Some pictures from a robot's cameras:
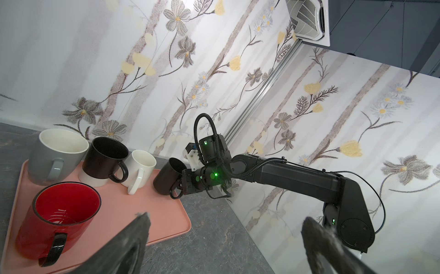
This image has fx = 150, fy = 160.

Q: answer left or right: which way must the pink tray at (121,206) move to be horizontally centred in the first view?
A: right
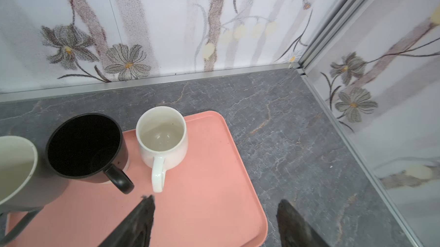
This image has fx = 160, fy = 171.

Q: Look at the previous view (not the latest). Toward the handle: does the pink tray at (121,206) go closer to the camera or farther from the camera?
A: closer
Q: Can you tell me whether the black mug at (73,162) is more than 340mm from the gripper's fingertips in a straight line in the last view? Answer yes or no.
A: no
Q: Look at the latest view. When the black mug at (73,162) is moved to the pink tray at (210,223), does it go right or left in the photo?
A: right
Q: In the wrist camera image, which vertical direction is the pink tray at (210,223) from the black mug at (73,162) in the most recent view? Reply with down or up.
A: down
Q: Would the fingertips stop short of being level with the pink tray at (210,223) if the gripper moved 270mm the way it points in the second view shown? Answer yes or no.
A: no
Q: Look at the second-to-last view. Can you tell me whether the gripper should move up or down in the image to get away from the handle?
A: up
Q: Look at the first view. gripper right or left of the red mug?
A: right
